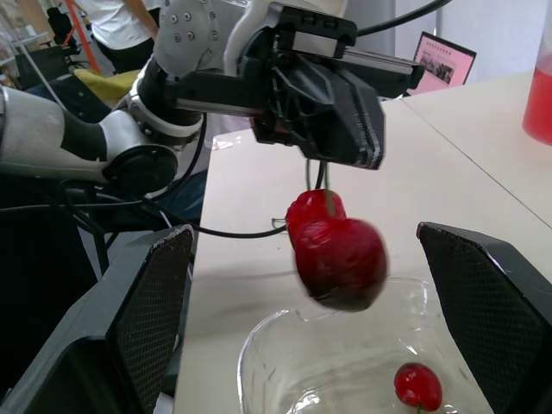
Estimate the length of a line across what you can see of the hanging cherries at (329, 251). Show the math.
True span ≈ 2.6 cm
Edges: (295, 260), (382, 240)
Span in pixels = √((382 - 295)² + (260 - 240)²) = 89 px
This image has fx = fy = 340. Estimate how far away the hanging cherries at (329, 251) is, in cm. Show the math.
Depth = focal length · true span / span in pixels = 340 · 2.6 / 89 = 9.9 cm
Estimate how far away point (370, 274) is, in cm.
9.5
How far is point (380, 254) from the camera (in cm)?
9.7
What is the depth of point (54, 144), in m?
0.265
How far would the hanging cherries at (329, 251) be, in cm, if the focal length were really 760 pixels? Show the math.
Depth = focal length · true span / span in pixels = 760 · 2.6 / 89 = 22.2 cm
